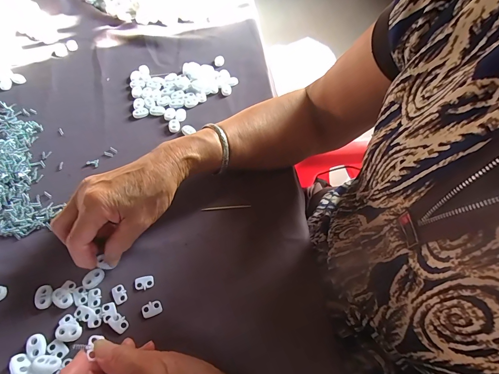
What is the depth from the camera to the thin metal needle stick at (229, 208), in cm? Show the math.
Edges: (201, 209), (250, 205)
Real size parallel to the image plane ≈ 5.9 cm
Size in the image = √((250 − 201)² + (209 − 205)²) = 49 px
Focal length ≈ 290 px
Distance from the camera = focal length × real size / size in the image = 290 × 5.9 / 49 = 34.9 cm
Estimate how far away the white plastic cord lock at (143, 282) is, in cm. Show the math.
Edges: (134, 283), (154, 283)
Real size parallel to the image plane ≈ 2.1 cm
Size in the image = 154 − 134 = 20 px
Distance from the camera = focal length × real size / size in the image = 290 × 2.1 / 20 = 30.4 cm
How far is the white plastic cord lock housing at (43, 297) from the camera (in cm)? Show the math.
Edges: (43, 285), (43, 309)
Real size parallel to the image plane ≈ 2.4 cm
Size in the image = 309 − 285 = 24 px
Distance from the camera = focal length × real size / size in the image = 290 × 2.4 / 24 = 29.0 cm
